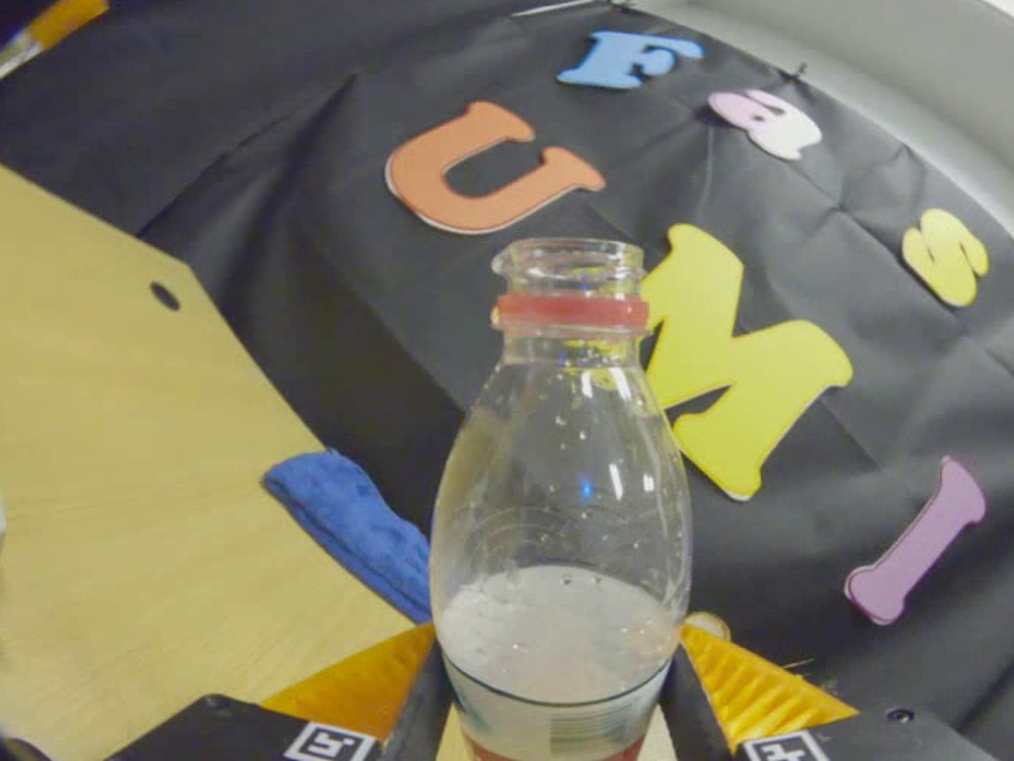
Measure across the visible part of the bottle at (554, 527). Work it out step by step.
Actual span ≈ 5.8 cm
Edge pixels: (433, 527), (689, 527)
Span in pixels = 689 − 433 = 256 px
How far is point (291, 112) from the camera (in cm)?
64.1
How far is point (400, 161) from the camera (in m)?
0.685
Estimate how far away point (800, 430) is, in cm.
59.3
